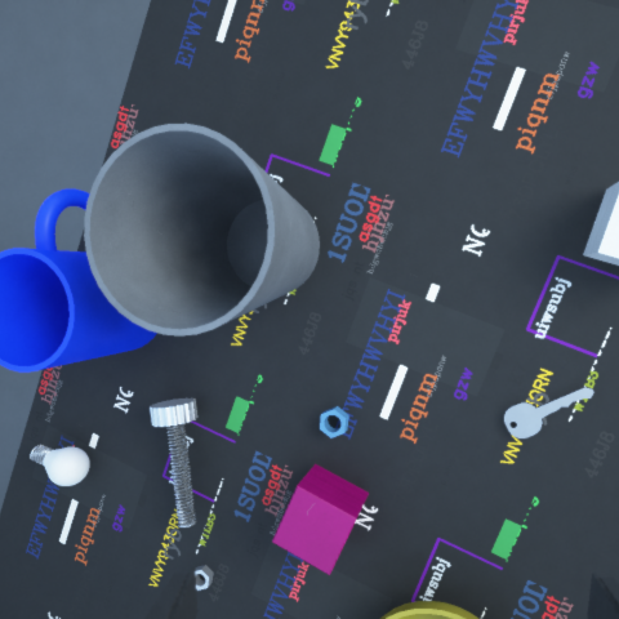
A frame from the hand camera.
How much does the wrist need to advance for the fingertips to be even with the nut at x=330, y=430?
roughly 20.3 cm
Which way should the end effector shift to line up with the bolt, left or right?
left
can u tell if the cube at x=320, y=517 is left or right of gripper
left
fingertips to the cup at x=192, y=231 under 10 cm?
nope
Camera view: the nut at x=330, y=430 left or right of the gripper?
left
